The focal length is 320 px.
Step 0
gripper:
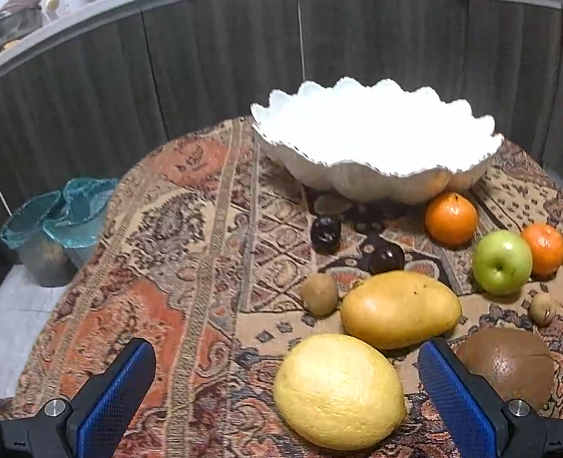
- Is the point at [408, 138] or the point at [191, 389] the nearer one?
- The point at [191, 389].
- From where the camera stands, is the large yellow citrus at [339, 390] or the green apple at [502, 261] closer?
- The large yellow citrus.
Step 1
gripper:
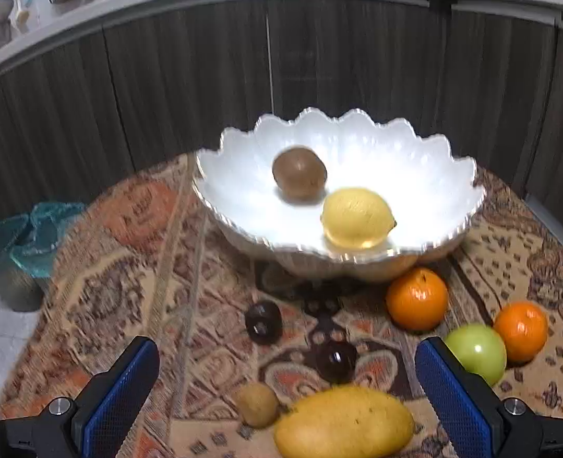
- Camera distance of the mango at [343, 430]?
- 13.4 centimeters.
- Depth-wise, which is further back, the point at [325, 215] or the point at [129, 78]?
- The point at [129, 78].
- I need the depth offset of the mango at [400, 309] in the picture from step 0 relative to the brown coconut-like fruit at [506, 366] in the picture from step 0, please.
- 5.1 centimeters.
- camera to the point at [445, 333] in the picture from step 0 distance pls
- 18.1 centimeters.
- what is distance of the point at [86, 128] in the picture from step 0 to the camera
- 82.7 centimeters.
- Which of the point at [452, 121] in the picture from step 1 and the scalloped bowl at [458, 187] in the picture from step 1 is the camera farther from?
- The point at [452, 121] in the picture from step 1.
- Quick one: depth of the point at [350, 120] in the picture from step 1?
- 40.4 centimeters.
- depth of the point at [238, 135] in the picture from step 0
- 46.7 centimeters.
